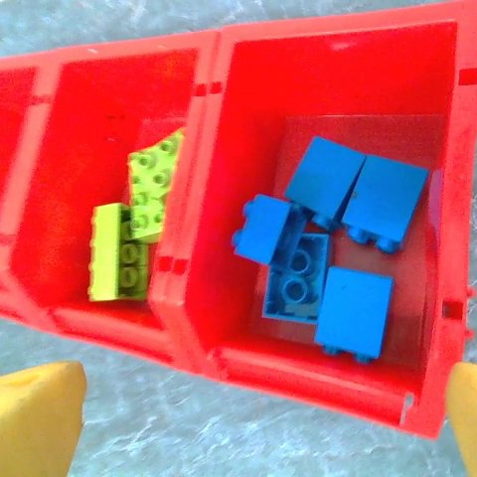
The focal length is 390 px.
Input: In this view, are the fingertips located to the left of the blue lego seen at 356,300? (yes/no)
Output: yes
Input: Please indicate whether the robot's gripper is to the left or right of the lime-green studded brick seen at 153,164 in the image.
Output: right
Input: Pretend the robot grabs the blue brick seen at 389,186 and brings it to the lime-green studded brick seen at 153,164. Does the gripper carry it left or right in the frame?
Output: left
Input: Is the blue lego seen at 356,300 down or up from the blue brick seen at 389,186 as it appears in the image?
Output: down
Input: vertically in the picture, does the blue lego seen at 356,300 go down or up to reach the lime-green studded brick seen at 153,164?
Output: up
